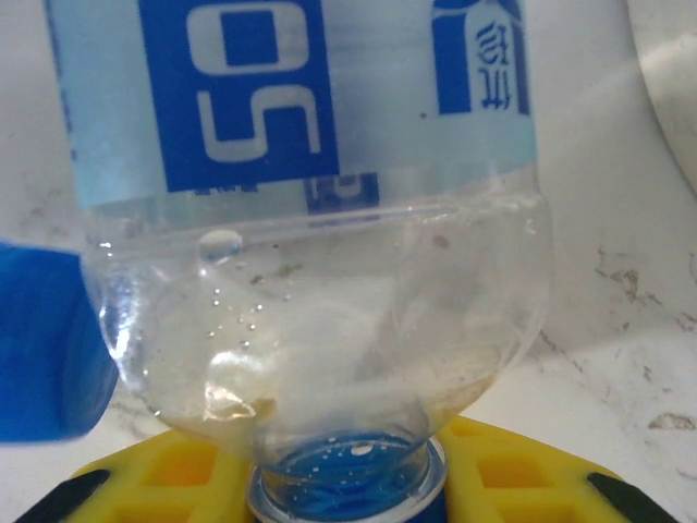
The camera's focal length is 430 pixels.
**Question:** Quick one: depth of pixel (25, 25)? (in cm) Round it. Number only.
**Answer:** 9

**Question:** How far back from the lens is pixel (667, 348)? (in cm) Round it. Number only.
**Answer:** 12

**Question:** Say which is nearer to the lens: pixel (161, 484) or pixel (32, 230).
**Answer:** pixel (161, 484)

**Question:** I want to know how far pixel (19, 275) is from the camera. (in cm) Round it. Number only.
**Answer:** 7

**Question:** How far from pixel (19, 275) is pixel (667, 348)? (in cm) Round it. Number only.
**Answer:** 15

